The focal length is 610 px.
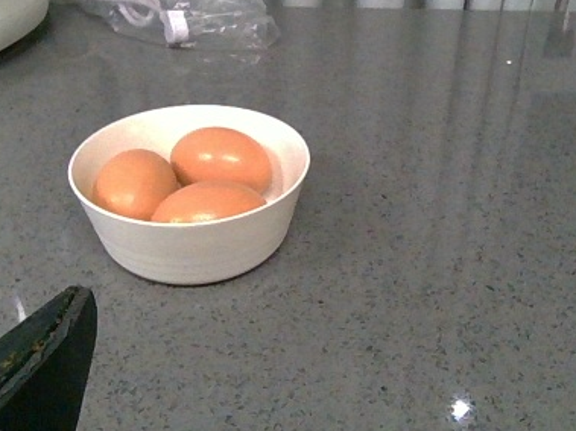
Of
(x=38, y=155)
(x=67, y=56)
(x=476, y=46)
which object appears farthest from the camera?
(x=476, y=46)

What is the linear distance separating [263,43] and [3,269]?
36.2 centimetres

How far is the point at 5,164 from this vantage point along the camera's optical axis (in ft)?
1.273

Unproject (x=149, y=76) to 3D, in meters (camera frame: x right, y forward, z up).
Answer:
(-0.119, 0.514, 0.120)

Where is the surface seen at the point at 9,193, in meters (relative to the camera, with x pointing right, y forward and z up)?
(-0.167, 0.361, 0.013)

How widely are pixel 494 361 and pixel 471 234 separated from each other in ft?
0.296

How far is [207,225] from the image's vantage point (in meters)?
0.258

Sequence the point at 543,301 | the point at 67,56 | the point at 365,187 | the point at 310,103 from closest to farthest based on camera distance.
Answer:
the point at 543,301, the point at 365,187, the point at 310,103, the point at 67,56

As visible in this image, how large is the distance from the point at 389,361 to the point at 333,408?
34 mm

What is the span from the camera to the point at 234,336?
0.882 ft

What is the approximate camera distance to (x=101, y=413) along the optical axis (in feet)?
0.772

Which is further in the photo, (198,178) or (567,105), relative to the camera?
(567,105)

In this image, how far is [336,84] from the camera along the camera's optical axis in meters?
0.506

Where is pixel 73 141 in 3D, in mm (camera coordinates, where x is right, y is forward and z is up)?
(-149, 415, 51)

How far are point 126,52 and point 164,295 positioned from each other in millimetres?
345

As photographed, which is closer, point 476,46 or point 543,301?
point 543,301

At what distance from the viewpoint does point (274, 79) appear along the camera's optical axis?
51.5 cm

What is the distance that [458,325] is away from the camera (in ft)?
0.906

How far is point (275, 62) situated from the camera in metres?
0.545

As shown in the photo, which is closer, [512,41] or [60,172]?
[60,172]

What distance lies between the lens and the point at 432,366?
0.256 m

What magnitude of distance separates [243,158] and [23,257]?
125 millimetres

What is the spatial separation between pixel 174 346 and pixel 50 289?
74mm
